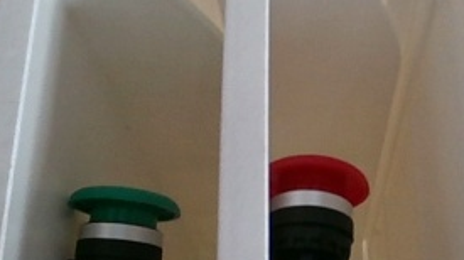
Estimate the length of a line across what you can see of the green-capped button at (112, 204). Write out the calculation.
Real size ≈ 3.6 cm
Opposite edges: (70, 200), (179, 211)
Size in the image = √((179 - 70)² + (211 - 200)²) = 110 px
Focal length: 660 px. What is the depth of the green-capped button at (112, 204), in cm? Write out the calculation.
Distance = focal length × real size / size in the image = 660 × 3.6 / 110 = 21.6 cm
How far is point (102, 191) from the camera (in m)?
0.218
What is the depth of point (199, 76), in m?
0.269
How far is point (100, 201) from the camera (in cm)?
21.7
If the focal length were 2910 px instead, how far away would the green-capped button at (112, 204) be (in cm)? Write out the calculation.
Distance = focal length × real size / size in the image = 2910 × 3.6 / 110 = 95.2 cm
